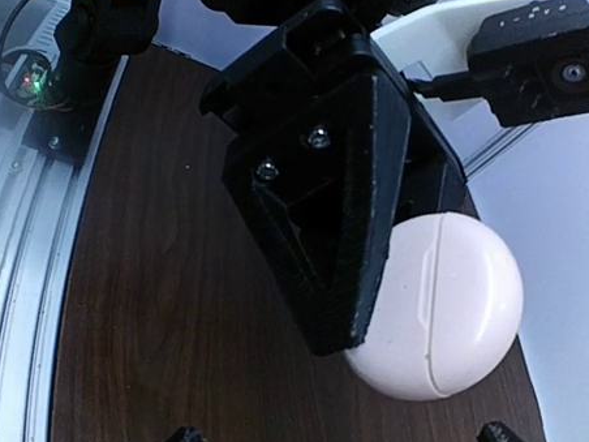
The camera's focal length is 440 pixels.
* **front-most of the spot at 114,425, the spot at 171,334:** The spot at 114,425.
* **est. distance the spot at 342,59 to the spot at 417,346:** 8.6 cm.
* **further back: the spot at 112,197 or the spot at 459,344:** The spot at 112,197.
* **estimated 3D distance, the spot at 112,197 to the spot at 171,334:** 14.6 cm.
